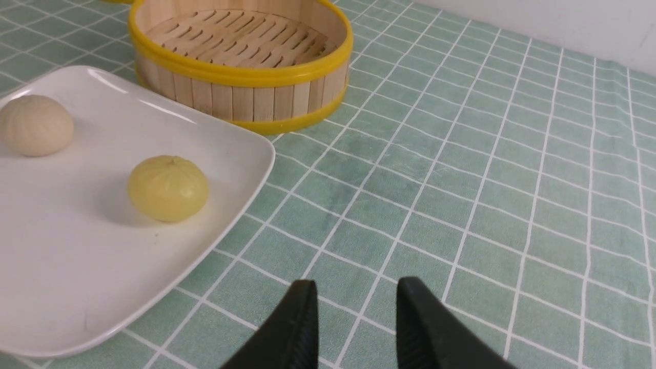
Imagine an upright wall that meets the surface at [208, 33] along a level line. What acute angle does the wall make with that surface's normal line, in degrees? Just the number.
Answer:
2
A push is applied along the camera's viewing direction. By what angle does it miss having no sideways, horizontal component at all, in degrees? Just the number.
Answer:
48
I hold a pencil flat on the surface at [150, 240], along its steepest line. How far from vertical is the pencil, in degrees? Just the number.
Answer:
89
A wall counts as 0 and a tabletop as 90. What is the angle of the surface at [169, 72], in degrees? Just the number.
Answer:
2
